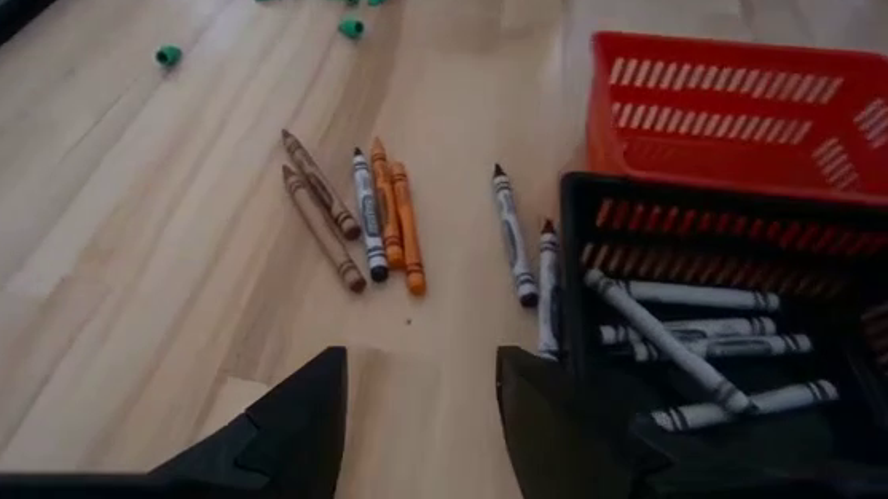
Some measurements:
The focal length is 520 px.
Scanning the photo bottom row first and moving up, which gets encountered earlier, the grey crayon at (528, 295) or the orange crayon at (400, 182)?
the grey crayon

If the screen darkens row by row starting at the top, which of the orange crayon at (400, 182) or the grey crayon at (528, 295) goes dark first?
the orange crayon

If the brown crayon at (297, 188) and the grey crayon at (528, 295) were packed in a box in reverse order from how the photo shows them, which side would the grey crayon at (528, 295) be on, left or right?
left

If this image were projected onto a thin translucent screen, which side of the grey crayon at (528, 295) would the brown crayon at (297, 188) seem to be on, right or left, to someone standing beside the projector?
left

